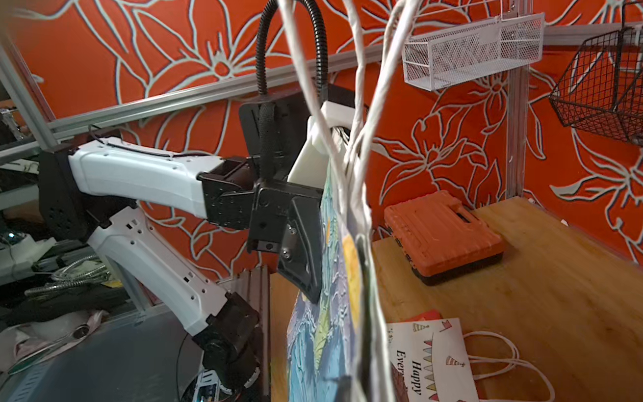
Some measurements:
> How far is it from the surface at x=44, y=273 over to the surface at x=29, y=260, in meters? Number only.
0.087
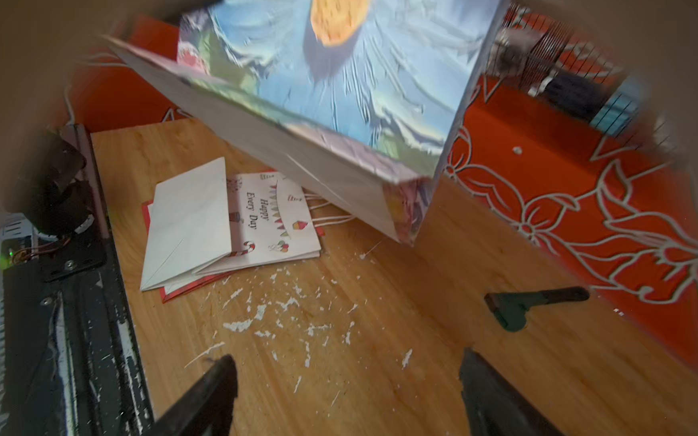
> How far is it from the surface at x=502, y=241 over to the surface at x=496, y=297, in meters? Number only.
0.163
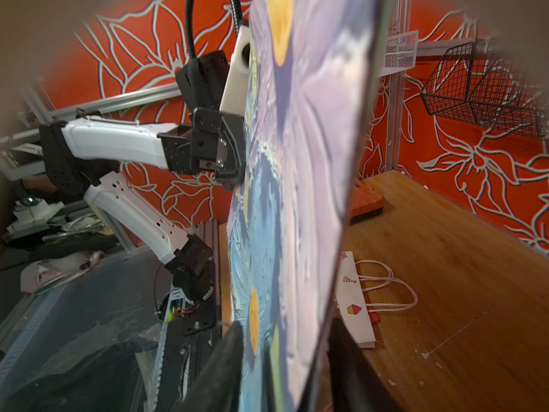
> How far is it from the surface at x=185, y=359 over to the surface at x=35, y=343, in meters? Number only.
0.385
